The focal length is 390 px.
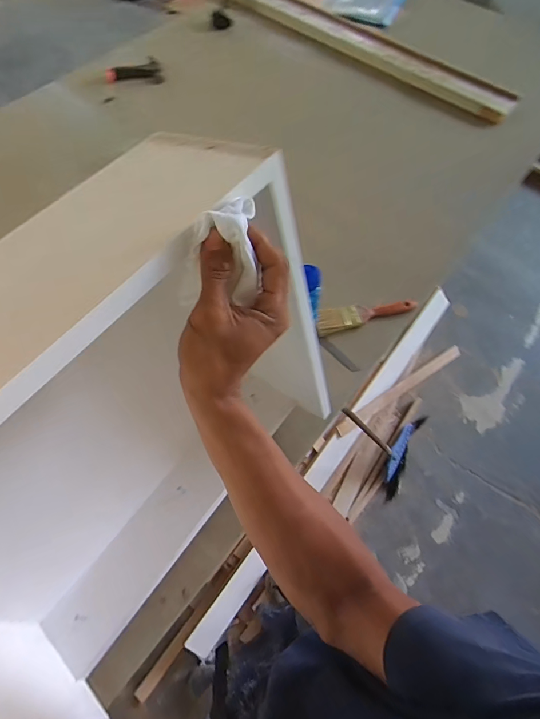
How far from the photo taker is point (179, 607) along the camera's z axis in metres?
0.581

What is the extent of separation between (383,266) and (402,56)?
2.033 feet

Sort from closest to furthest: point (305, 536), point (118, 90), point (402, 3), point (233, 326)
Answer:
1. point (233, 326)
2. point (305, 536)
3. point (118, 90)
4. point (402, 3)

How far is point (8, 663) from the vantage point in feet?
1.649

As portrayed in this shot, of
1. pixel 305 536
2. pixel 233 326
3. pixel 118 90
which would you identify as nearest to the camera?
pixel 233 326

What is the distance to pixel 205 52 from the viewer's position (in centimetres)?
130.6

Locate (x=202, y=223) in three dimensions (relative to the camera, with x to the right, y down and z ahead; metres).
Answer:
(-0.048, -0.097, 0.278)

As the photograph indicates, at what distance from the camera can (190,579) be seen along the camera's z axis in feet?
1.953

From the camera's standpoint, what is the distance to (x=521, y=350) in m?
1.572

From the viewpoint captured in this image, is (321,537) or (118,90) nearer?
(321,537)

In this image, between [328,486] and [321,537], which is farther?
[328,486]

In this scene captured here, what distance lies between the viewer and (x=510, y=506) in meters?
1.335

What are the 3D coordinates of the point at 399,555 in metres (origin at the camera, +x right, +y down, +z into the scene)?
(0.429, 0.651, 1.293)

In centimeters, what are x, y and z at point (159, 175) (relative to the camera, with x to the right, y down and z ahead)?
(-9.8, -16.4, 34.6)

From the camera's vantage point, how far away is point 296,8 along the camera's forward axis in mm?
1314

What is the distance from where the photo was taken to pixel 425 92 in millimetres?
1203

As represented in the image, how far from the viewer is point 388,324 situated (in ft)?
2.654

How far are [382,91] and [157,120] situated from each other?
2.299 ft

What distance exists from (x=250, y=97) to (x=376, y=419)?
124.7 centimetres

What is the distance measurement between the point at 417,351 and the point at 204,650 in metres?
1.279

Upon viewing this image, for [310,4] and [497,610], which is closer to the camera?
[497,610]

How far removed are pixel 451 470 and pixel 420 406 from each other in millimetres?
259

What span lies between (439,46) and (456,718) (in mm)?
1457
